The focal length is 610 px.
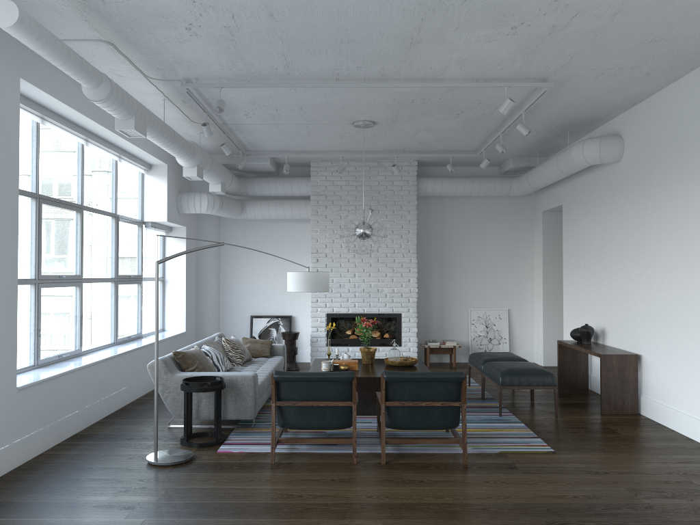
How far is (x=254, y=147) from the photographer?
8.49 metres

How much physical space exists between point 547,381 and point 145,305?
32.3m

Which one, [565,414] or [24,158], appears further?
[24,158]

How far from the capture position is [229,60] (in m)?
5.06

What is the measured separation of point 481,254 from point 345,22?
6.29 meters

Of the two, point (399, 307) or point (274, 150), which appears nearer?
point (274, 150)

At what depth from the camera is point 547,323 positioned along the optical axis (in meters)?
9.56

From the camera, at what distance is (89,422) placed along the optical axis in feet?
18.9

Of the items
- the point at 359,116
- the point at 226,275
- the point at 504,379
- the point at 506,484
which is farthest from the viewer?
the point at 226,275

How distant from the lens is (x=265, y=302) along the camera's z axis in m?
9.99

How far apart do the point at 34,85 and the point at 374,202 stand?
17.9 feet

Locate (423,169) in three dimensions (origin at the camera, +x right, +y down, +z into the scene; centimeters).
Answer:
(121, -153, 1002)

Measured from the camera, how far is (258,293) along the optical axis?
32.8ft

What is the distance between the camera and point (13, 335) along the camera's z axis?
14.8 feet

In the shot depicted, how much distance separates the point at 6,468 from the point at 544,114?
609 centimetres

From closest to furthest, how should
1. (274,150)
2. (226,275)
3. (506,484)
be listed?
(506,484) < (274,150) < (226,275)

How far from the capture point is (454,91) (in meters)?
5.92

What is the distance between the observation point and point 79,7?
4.05 m

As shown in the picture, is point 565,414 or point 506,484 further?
point 565,414

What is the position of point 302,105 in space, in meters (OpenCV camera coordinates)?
(-0.50, -1.66, 6.40)

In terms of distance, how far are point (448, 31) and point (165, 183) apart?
5.00m

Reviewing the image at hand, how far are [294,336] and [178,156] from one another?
351 cm

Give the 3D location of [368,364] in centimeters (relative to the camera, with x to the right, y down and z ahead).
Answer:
(22, 118, 703)
